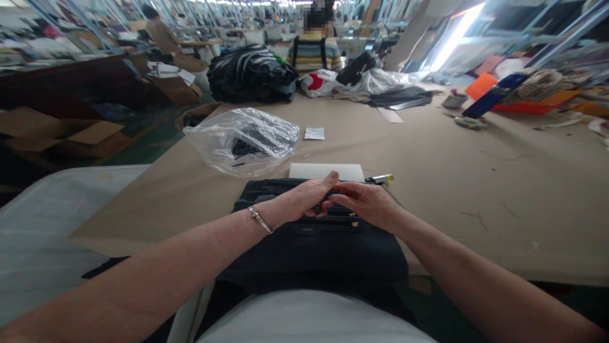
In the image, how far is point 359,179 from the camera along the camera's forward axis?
0.396 meters

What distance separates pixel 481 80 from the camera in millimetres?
763

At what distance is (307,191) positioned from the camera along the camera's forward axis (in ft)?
0.708

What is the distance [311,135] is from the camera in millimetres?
567

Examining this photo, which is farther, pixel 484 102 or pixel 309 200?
pixel 484 102

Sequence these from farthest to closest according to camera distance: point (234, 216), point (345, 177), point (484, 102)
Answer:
1. point (484, 102)
2. point (345, 177)
3. point (234, 216)

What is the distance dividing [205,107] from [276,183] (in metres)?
1.213

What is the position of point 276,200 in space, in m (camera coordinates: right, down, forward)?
(-0.041, 0.049, 0.206)

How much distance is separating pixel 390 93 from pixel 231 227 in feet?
3.408

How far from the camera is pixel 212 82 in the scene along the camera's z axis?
2.308 ft

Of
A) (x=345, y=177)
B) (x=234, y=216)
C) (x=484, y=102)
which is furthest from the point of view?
(x=484, y=102)

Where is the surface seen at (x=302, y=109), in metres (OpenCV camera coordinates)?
(-0.019, -0.413, 0.724)

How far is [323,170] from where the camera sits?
0.415 meters

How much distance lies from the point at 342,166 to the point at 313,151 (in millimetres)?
134

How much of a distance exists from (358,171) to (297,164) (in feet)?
0.570

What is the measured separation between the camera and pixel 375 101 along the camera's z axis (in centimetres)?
76.0

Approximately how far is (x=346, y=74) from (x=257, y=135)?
732 millimetres

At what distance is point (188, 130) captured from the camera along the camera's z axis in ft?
1.162

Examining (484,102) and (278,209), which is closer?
(278,209)

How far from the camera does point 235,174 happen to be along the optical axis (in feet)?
1.381

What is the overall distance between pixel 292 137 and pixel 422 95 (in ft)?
2.597

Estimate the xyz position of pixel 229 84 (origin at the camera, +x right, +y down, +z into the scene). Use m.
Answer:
(-0.357, -0.551, 0.695)
